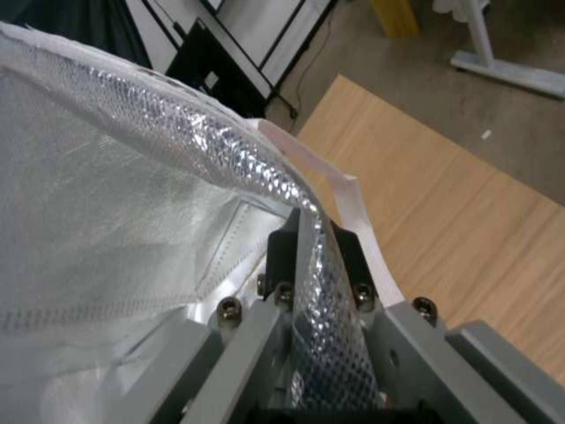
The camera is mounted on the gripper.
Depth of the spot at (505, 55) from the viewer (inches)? Approximately 45.3 inches.
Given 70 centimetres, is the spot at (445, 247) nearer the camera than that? Yes.
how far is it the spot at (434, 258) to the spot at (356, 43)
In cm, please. Approximately 196.8 centimetres.
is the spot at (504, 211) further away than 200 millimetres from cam Yes.
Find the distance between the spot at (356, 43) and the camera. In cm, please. Approximately 202.2 centimetres.
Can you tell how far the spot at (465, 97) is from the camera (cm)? Approximately 122.4 centimetres.
